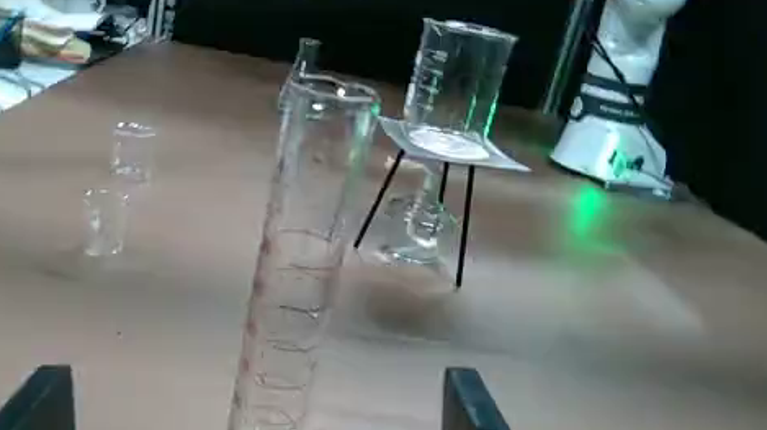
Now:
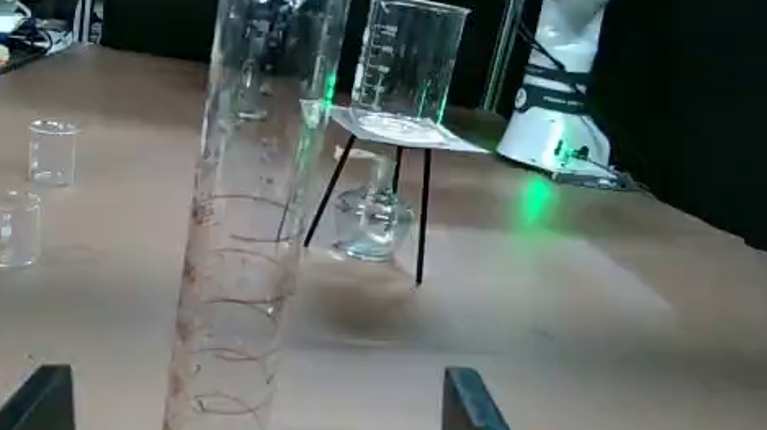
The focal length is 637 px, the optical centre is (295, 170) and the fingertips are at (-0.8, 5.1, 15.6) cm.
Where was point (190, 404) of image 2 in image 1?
[254, 380]
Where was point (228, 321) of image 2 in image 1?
[283, 322]
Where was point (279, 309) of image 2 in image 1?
[322, 314]
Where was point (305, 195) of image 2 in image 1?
[349, 219]
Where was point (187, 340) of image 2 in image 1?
[254, 335]
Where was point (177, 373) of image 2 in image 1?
[246, 358]
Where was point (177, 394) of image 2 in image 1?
[245, 372]
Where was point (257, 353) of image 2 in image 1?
[304, 346]
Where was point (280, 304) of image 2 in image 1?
[322, 311]
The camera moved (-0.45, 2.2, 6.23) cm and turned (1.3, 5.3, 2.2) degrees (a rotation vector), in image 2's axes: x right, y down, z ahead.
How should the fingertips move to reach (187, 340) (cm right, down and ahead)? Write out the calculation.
Same point in image 1: (254, 335)
Lens distortion: small
Without the rotation = (254, 335) rotated by (-1.3, -5.3, -2.2) degrees = (201, 355)
Parallax in y = 355 − 340 = 15 px
Pixels from centre = 355 − 170 = 185 px
Depth = (focal length × move down − pixels from centre × move ahead) ÷ parallax = (637 × 2.2 − 185 × 6.23) ÷ 15 = (1401.4 − 1152.55) ÷ 15 = 248.85 ÷ 15 = 16.6 cm
Right of the camera = (x − centre x) × depth ÷ focal length = (187 − 295) × 16.6 ÷ 637 = -2.8 cm
Down from the camera = (y − centre y) × depth ÷ focal length = (340 − 170) × 16.6 ÷ 637 = 4.4 cm
From the fingertips = (right, down, depth) − fingertips = (-2.8, 4.4, 16.6) − (-0.8, 5.1, 15.6) = (-2.0, -0.7, 1.0) cm
Between the fingers? maybe
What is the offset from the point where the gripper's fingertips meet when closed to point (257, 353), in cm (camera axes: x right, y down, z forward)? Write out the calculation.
Same point in image 1: (304, 346)
Lens distortion: small, but there's too little parallax to triangulate reliably
Depth by eye ≈ 17.3 cm
Right of the camera = (x − centre x) × depth ÷ focal length = (257 − 295) × 17.3 ÷ 637 = -1.0 cm
Down from the camera = (y − centre y) × depth ÷ focal length = (353 − 170) × 17.3 ÷ 637 = 5.0 cm
From the fingertips = (right, down, depth) − fingertips = (-1.0, 5.0, 17.3) − (-0.8, 5.1, 15.6) = (-0.2, -0.1, 1.7) cm
Between the fingers? no
